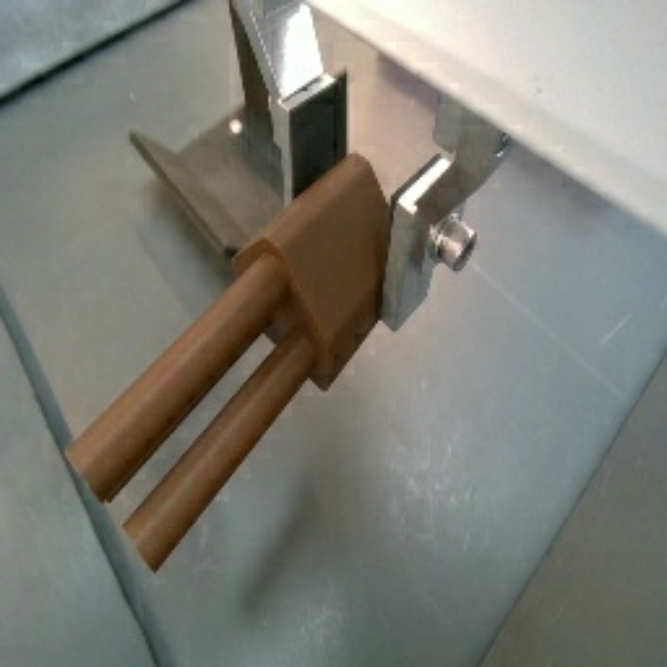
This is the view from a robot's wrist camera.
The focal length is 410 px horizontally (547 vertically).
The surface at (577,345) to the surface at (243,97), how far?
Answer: 30.6 centimeters
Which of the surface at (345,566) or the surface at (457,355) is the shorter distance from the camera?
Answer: The surface at (345,566)
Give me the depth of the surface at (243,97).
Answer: 36.6 centimeters
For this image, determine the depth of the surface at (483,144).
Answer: 10.0 centimeters
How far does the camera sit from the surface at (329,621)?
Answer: 19.2 centimeters
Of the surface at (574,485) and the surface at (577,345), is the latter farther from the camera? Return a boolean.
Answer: True
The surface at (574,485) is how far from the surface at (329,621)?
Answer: 13.8 centimeters
